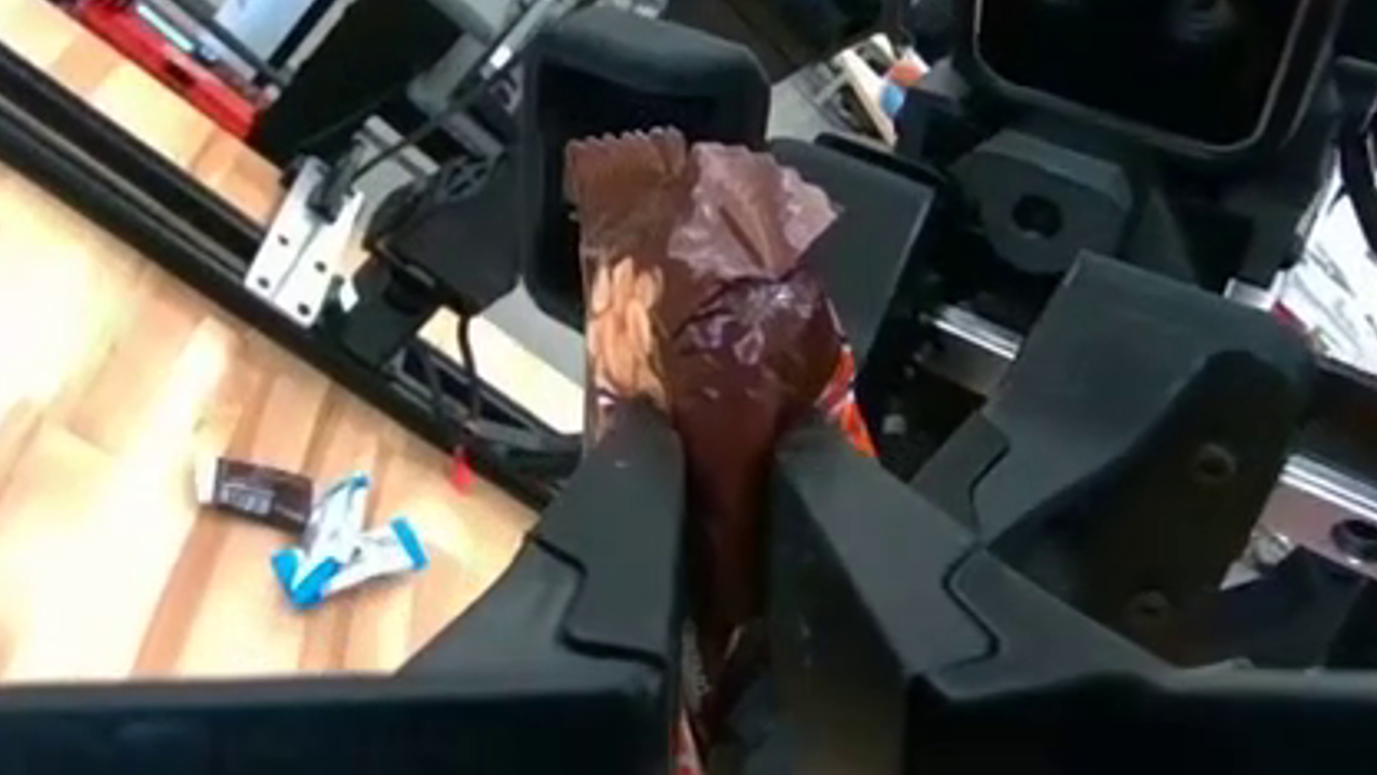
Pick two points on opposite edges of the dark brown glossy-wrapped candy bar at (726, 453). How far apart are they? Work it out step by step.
Real size ≈ 4.7 cm
Edge pixels: (697, 145), (744, 630)
Size in the image = √((744 - 697)² + (630 - 145)²) = 487 px
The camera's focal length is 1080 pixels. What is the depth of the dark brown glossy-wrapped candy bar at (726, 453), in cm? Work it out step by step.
Distance from the camera = focal length × real size / size in the image = 1080 × 4.7 / 487 = 10.4 cm
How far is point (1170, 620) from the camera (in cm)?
13.2
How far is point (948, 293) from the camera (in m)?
0.160
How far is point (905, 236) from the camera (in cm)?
14.6
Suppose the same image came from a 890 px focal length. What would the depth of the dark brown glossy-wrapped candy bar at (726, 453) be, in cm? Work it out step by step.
Distance from the camera = focal length × real size / size in the image = 890 × 4.7 / 487 = 8.6 cm
